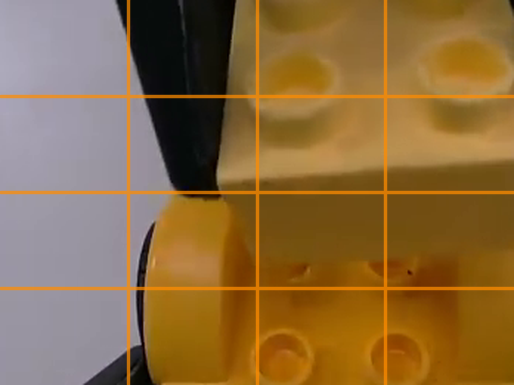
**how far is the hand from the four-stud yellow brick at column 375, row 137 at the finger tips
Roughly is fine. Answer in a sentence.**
From the end effector fingertips to the four-stud yellow brick at column 375, row 137 it is 2 inches.

